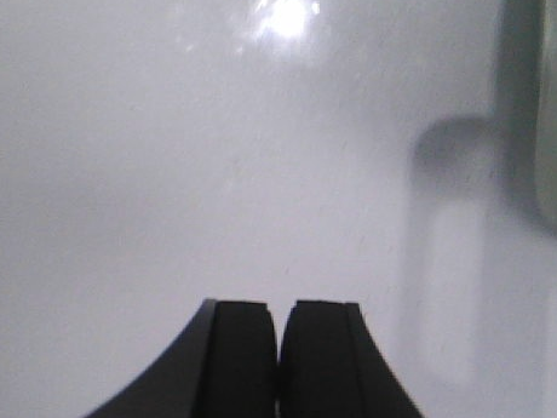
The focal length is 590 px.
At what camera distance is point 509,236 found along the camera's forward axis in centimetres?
32.8

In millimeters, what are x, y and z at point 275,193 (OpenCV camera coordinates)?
(-2, -9, 333)

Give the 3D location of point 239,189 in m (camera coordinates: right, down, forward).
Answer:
(-0.022, -0.011, 0.334)

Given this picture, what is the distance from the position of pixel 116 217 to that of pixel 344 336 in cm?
25.2

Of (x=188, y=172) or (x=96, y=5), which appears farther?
(x=96, y=5)

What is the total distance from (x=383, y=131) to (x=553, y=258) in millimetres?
116

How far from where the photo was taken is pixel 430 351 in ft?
1.038

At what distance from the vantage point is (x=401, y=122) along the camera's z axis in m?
0.340

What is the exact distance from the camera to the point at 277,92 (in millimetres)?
345

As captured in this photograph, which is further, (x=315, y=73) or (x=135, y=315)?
(x=315, y=73)

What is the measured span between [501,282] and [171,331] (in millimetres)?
181

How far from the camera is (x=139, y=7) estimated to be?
35.8cm

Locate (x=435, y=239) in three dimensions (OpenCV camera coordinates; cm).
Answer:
(8.7, 1.7, 32.8)

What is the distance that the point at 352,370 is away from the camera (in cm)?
9.3

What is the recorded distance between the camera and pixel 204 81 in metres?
0.348

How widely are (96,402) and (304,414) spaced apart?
262 millimetres

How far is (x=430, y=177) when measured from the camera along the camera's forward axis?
0.334 m

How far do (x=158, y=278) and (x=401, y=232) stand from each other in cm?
13.6

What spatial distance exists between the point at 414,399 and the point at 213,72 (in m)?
0.214

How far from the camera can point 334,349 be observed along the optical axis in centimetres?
9.9
